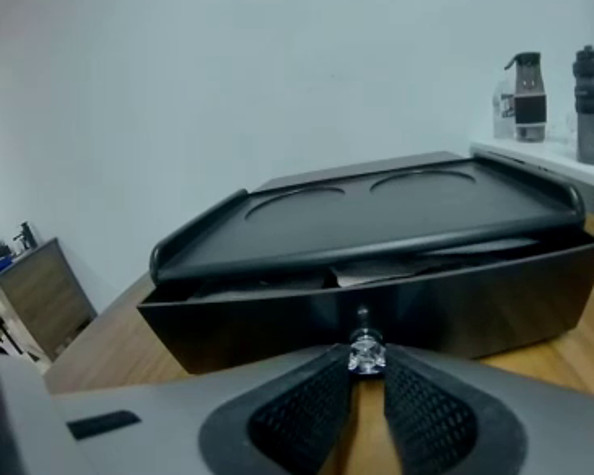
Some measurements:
Pixel [199, 243] — depth? In centimeters, please.
16.4 cm.
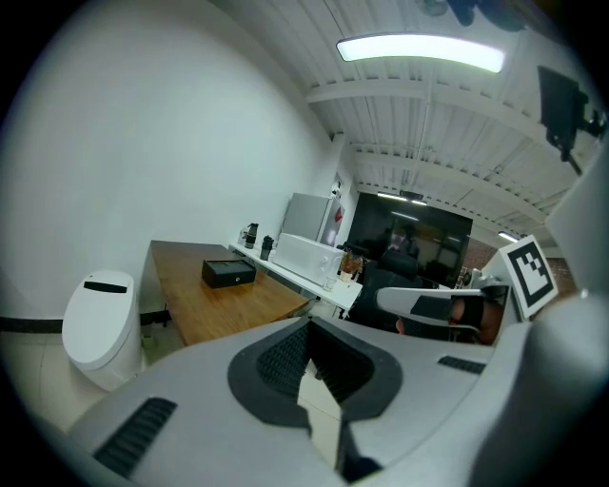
The box located at [228, 273] — depth? In centimeters, please.
60.3 cm.
